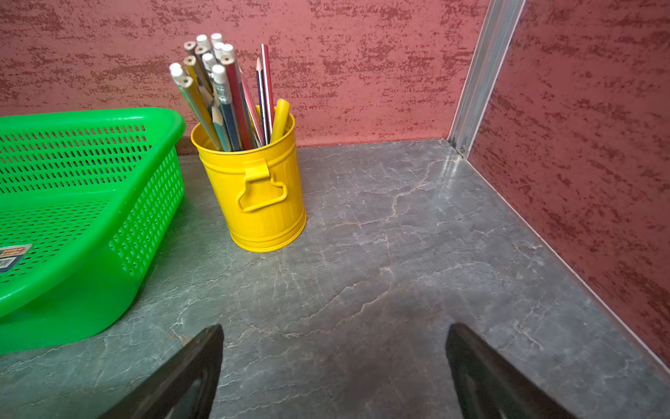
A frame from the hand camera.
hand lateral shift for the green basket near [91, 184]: 0.331 meters left
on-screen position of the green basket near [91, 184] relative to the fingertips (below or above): above
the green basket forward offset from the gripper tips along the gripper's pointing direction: 0.235 meters
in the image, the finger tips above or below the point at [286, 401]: above
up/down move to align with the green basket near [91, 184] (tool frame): 0.032 meters down
